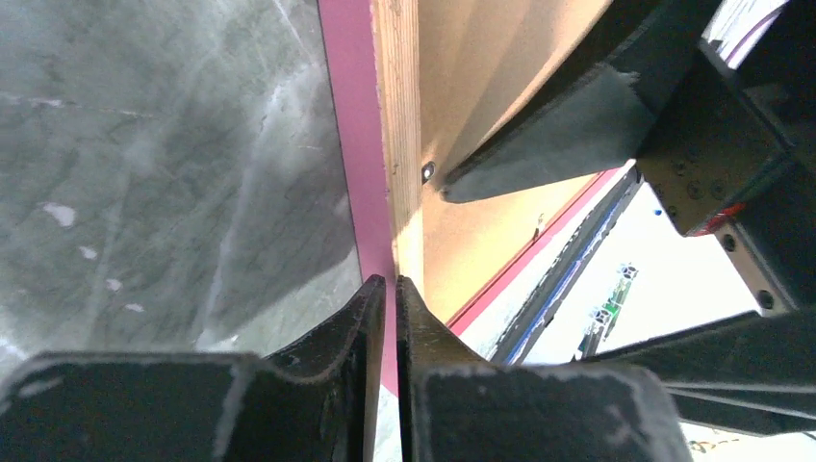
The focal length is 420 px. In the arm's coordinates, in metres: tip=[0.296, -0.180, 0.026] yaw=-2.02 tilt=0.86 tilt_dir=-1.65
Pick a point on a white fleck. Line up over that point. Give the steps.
White fleck: pixel (63, 214)
Spot straight below the gripper: (358, 262)
Gap right in the picture ≈ -0.074 m
Gap up in the picture ≈ 0.055 m
Picture right, in the arm's axes = (cos(yaw), sin(yaw)) = (cos(-2.02), sin(-2.02)) = (-0.434, -0.901)
Picture up, in the arm's axes = (-sin(yaw), cos(yaw)) = (0.901, -0.434)
Move = gap right × picture right + gap up × picture up = -0.074 × (-0.434, -0.901) + 0.055 × (0.901, -0.434) = (0.082, 0.043) m
Goal = tip + move = (0.296, -0.180) + (0.082, 0.043) = (0.378, -0.137) m
Distance to move = √(0.082² + 0.043²) = 0.093 m
Lined up already (within 0.02 m)? 0.093 ≥ 0.02, so no
